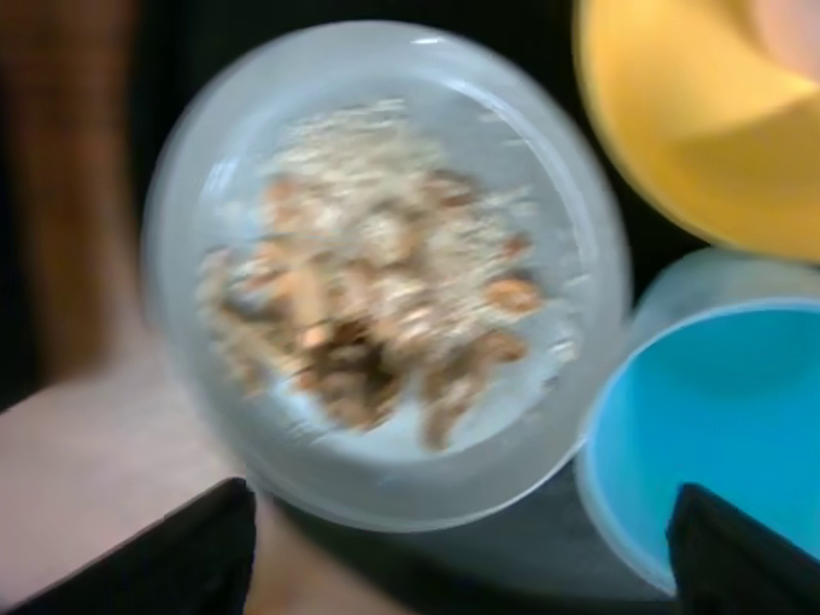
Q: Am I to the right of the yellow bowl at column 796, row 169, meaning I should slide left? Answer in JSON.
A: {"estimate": false}
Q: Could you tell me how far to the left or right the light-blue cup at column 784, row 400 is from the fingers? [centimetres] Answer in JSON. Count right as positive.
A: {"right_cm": 10.6}
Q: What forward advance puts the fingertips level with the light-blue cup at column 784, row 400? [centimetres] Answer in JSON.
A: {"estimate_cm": 8.0}
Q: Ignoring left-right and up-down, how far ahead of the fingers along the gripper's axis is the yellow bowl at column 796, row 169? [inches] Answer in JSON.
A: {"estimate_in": 4.0}
